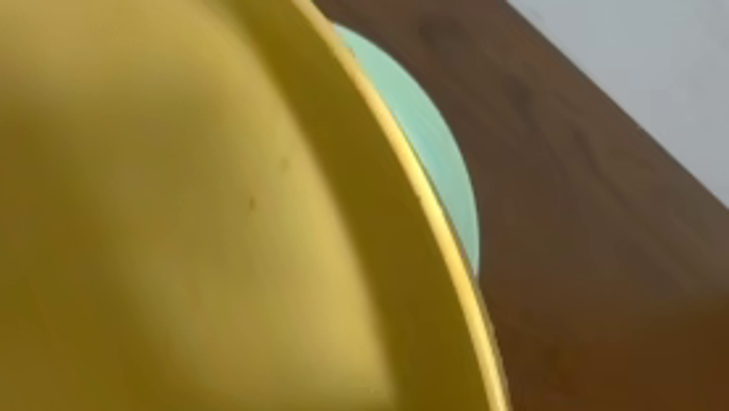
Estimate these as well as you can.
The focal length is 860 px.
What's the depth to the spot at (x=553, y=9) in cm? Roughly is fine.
64 cm
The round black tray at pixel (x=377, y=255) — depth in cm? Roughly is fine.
Not found
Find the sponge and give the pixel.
Not found
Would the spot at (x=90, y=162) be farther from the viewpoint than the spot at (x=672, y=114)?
No
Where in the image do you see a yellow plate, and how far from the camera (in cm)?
(x=6, y=238), 16 cm
